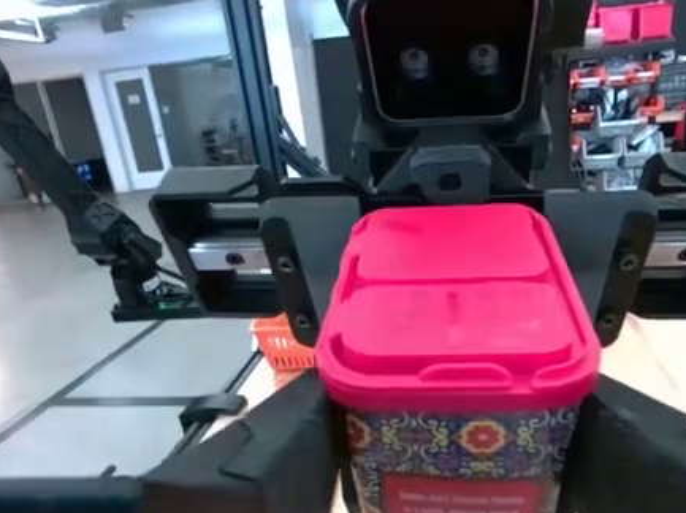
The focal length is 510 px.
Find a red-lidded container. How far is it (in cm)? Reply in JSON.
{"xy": [458, 347], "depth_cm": 8.6}
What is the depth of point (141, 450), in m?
1.85
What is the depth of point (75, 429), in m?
2.04
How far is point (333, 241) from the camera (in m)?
0.14
